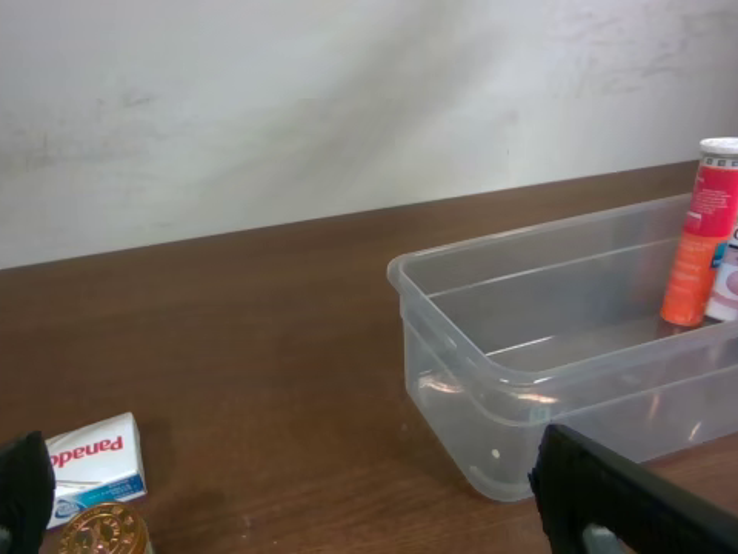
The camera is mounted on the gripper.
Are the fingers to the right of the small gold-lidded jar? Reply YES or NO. YES
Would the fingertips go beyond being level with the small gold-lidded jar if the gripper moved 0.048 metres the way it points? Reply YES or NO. NO
